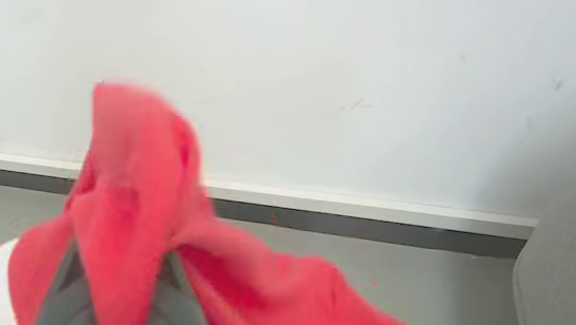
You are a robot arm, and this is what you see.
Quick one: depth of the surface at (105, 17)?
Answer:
58.4 cm.
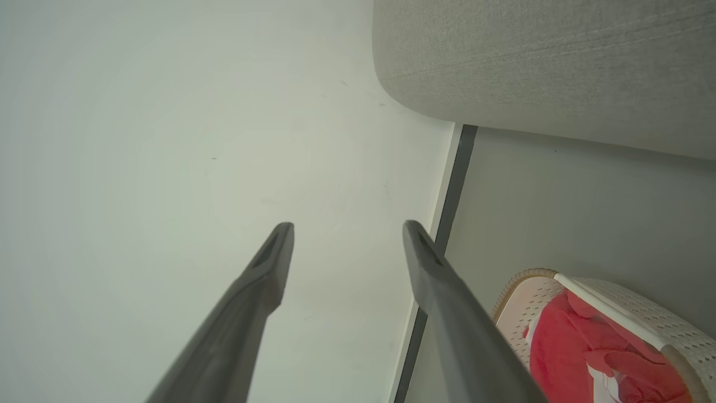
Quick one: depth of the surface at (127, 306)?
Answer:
63.4 cm.
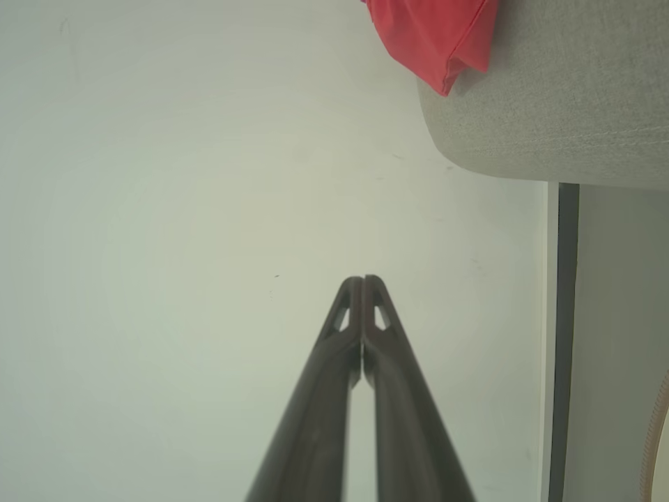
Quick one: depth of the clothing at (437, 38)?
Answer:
23.0 cm.
